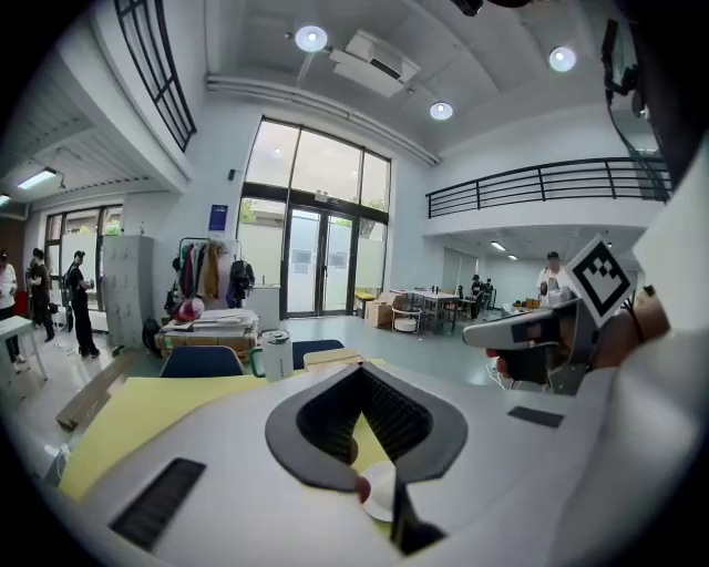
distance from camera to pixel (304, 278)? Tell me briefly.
The depth is 3.46 meters.

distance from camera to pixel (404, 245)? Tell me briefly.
The depth is 4.32 meters.

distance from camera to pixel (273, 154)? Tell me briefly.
The depth is 2.83 meters.

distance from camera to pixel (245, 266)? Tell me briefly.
The depth is 2.34 meters.

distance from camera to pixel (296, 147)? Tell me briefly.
The depth is 3.02 meters.

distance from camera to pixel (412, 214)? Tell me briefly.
The depth is 4.36 meters.

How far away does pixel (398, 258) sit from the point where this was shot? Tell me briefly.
4.26 meters.

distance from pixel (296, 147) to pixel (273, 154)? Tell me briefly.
About 0.55 meters, straight-line.

